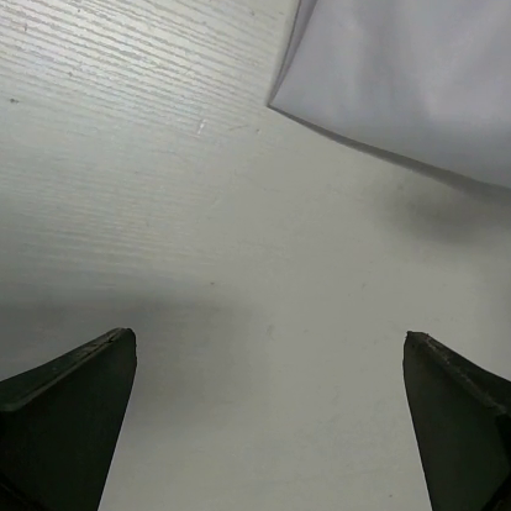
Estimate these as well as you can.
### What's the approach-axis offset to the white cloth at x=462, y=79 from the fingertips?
16.4 cm

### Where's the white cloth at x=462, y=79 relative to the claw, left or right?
right

